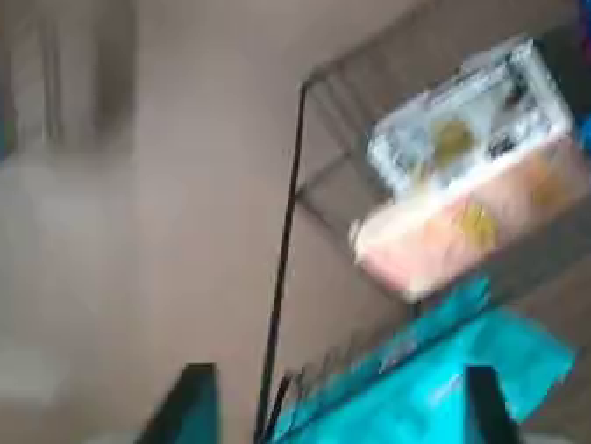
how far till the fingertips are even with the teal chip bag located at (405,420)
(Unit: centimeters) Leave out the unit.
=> 9
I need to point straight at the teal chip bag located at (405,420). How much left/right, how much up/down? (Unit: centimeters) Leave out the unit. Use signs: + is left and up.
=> [-2, -5]
